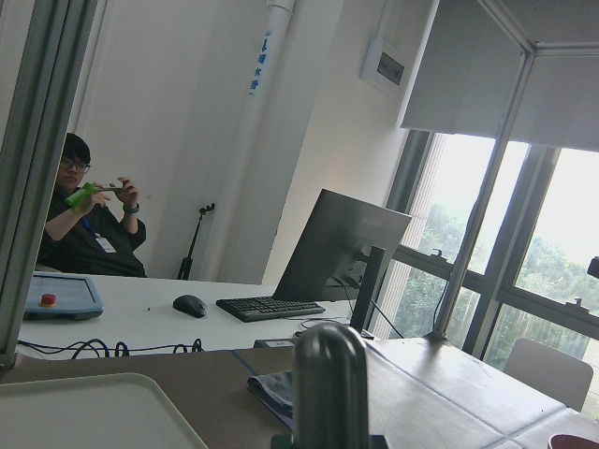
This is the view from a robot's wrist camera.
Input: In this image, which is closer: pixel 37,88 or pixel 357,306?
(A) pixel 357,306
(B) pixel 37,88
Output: B
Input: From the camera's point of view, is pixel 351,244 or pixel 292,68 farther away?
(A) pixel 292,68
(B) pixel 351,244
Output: A
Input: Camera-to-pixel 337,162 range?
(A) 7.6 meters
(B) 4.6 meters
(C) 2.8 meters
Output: C
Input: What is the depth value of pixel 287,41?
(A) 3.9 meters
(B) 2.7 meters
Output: B
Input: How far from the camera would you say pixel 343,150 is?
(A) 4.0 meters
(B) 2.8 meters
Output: B
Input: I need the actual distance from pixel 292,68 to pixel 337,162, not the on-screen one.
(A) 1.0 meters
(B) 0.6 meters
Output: B
